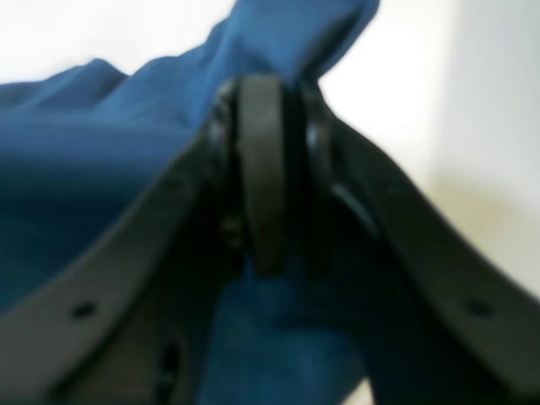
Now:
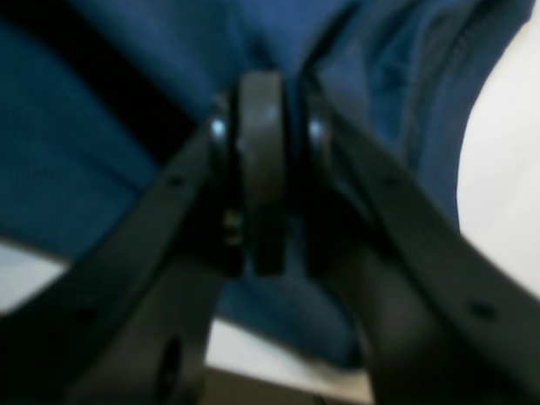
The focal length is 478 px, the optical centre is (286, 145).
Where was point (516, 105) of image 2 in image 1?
out of view
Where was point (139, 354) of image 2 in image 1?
on the gripper
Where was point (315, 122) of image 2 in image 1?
on the gripper
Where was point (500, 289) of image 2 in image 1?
on the gripper
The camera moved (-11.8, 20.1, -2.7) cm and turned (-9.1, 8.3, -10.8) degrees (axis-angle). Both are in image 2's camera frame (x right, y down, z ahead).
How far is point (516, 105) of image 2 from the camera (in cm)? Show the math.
Match in image 1: out of view, so can't triangulate
Estimated depth ~ 25.6 cm
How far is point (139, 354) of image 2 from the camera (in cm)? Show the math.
Match in image 1: it moves with the camera, so can't triangulate
Estimated depth ~ 6.0 cm
